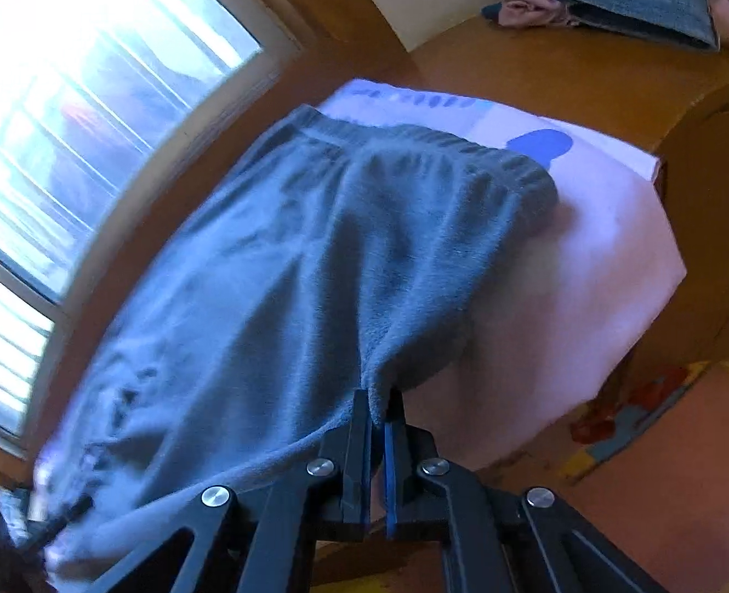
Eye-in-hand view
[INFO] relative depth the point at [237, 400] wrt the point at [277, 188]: -11.9cm
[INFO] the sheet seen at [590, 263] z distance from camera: 11.1cm
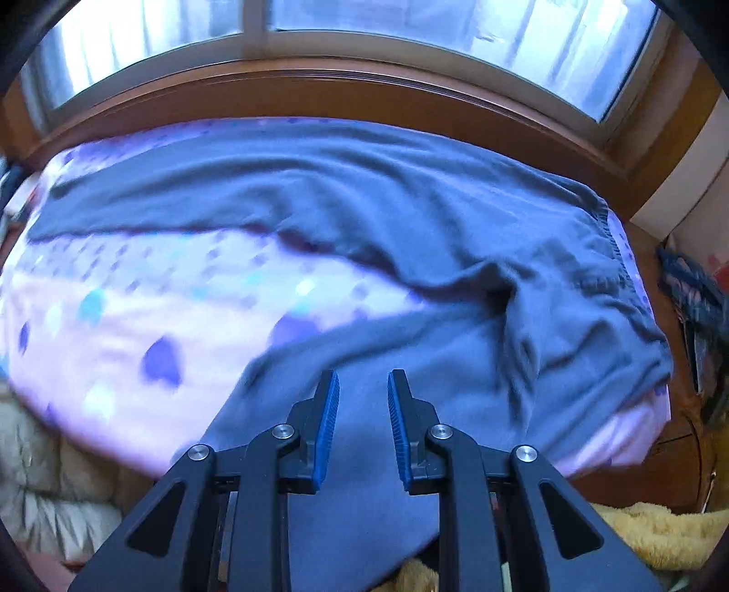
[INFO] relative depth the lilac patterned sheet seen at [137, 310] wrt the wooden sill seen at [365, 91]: -11.5cm
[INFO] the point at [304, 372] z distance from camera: 18.9cm
